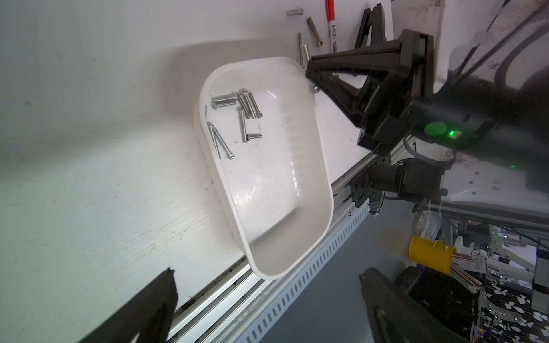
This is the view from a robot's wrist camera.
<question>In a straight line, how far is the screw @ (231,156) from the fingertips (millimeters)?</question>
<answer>about 183 mm</answer>
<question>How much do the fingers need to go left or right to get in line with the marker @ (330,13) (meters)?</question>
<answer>right 0.110 m</answer>
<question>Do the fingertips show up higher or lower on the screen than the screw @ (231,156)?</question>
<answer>lower</answer>
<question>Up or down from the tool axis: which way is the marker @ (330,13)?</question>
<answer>up</answer>
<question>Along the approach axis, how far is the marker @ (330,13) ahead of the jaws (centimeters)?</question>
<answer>about 37.8 cm</answer>
